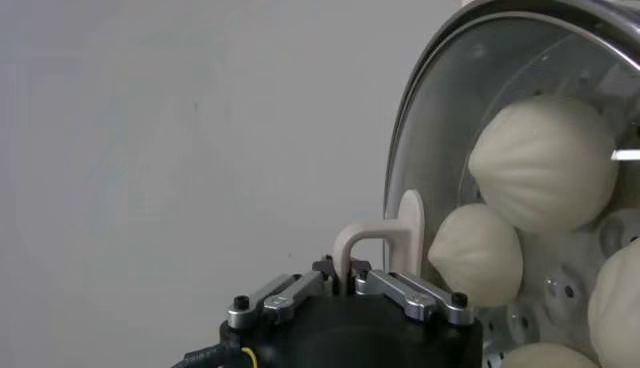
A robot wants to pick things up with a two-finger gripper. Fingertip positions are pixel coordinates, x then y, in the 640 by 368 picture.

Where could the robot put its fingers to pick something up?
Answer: [[514, 99], [565, 242]]

